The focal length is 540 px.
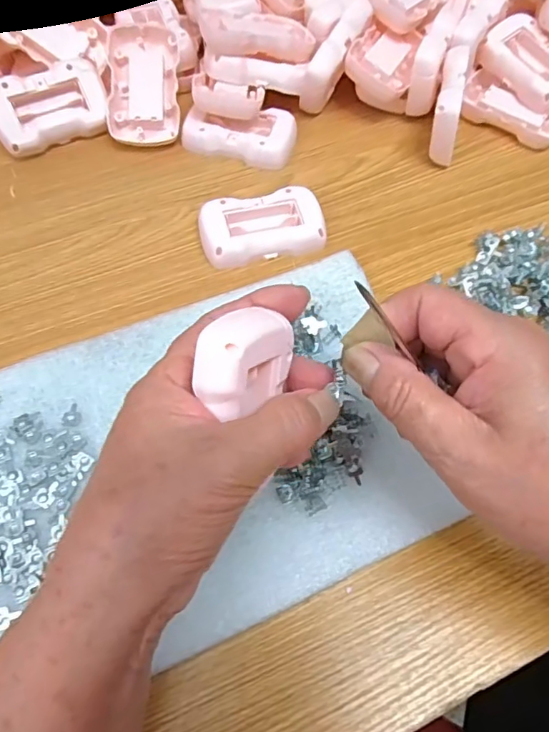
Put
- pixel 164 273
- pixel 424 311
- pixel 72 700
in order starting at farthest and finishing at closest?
pixel 164 273, pixel 424 311, pixel 72 700

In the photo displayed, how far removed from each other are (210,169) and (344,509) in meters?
0.278

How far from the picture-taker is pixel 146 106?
0.419 meters

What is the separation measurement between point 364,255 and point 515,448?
0.222 m

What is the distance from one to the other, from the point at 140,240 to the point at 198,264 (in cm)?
4.7

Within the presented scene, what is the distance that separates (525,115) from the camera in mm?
444

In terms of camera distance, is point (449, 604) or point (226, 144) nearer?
point (449, 604)

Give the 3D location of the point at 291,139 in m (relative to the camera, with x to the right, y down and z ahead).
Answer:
(0.013, -0.179, 0.426)

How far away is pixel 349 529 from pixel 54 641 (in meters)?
0.157

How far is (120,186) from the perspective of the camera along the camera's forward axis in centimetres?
40.7

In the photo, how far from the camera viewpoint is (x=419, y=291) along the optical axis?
21.9 centimetres

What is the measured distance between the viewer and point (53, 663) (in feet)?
0.574

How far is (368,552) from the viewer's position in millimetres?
282

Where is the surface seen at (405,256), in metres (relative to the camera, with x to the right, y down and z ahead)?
(0.094, -0.078, 0.385)

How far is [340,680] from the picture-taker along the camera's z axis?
0.858 feet

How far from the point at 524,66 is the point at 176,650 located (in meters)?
0.490

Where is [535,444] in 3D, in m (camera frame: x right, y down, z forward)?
(0.091, 0.028, 0.189)

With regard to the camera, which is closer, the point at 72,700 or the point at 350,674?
the point at 72,700

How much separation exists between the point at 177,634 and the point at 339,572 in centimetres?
8.6

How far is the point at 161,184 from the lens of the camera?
1.343 feet

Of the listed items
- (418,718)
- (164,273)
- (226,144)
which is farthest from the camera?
(226,144)

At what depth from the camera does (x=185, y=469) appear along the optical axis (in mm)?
187

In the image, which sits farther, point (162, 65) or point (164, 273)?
point (162, 65)
